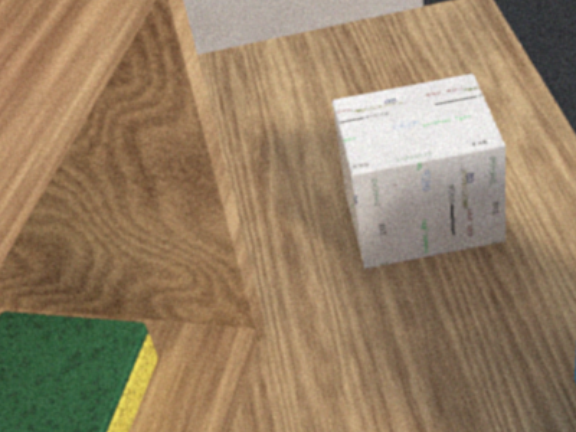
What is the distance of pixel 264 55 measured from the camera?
26.04 inches

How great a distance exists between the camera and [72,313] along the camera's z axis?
502 millimetres

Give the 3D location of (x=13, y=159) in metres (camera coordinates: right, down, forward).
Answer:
(-0.073, -0.015, 0.273)

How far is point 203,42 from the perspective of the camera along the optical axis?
3.136ft

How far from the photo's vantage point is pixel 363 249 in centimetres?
50.0

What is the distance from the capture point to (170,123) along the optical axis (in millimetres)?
397

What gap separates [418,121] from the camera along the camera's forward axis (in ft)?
1.60

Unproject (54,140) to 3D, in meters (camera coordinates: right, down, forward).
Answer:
(-0.065, -0.021, 0.284)

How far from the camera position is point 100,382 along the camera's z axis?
43.4 cm

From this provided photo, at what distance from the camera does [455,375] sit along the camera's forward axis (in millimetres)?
454

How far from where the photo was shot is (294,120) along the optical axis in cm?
60.7
